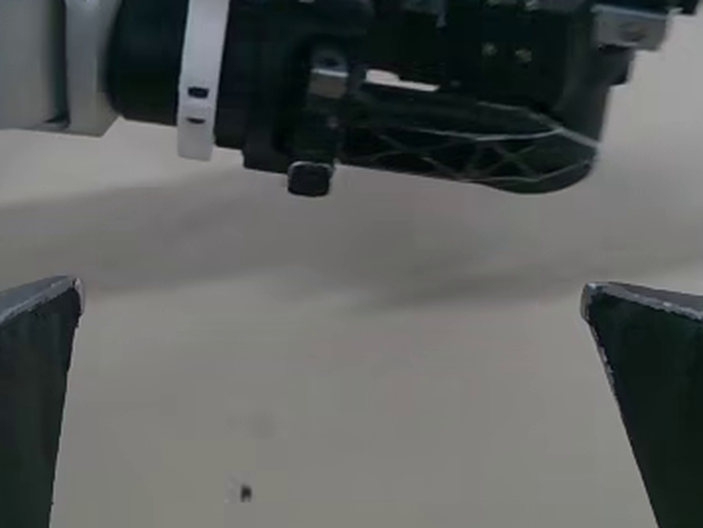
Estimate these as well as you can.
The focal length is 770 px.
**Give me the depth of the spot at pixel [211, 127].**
Roughly 20.6 centimeters from the viewpoint.

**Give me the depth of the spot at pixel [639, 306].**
Roughly 9.4 centimeters from the viewpoint.

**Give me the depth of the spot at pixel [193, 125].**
Roughly 20.5 centimeters from the viewpoint.

